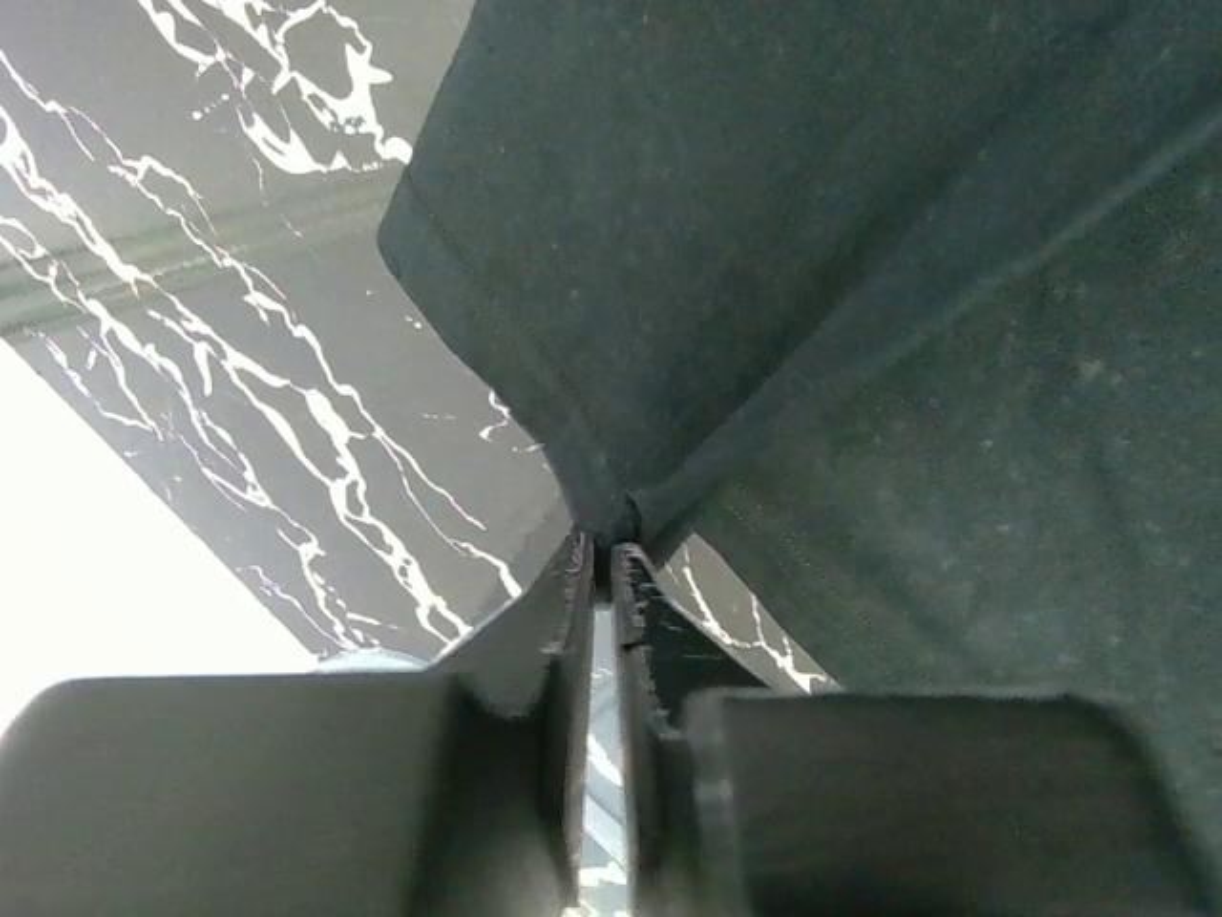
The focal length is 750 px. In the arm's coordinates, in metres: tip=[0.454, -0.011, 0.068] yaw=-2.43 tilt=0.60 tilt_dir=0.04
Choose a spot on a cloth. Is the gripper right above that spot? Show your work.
Cloth: pixel (615, 522)
Where the gripper would land: (704, 454)
Gap right in the image: about -0.020 m
Gap up in the image: about -0.020 m
Image right, in the arm's axes = (cos(yaw), sin(yaw)) = (cos(-2.43), sin(-2.43)) = (-0.757, -0.653)
Image up, in the arm's axes = (-sin(yaw), cos(yaw)) = (0.653, -0.757)
Move = gap right * image right + gap up * image up = -0.020 * (-0.757, -0.653) + (-0.020) * (0.653, -0.757) = (0.002, 0.028) m
Target = tip + move = (0.454, -0.011) + (0.002, 0.028) = (0.456, 0.017) m
Length of the move = sqrt(0.002^2 + 0.028^2) = 0.028 m
Lined up (within 0.02 m)? 0.028 >= 0.02, so no
